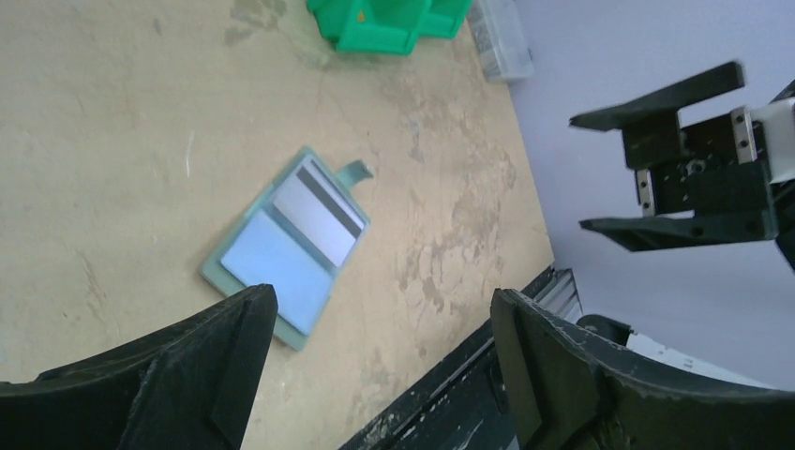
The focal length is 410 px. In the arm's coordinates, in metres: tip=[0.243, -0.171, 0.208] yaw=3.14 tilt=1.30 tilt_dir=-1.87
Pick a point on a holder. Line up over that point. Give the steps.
Holder: at (302, 236)
Where the gripper would land: (179, 326)
Offset right in the image ≈ 0.082 m
Offset up in the image ≈ 0.081 m
Image right, in the arm's axes = (cos(yaw), sin(yaw)) = (cos(3.14), sin(3.14)) = (-1.000, 0.002)
Image up, in the arm's axes = (-sin(yaw), cos(yaw)) = (-0.002, -1.000)
Move = offset right × image right + offset up × image up = 0.082 × (-1.000, 0.002) + 0.081 × (-0.002, -1.000) = (-0.082, -0.081) m
New position = tip + move = (0.243, -0.171) + (-0.082, -0.081) = (0.161, -0.252) m
Length of the move = √((-0.082)² + (-0.081)²) = 0.115 m
Lined up already (within 0.02 m)? 0.115 ≥ 0.02, so no
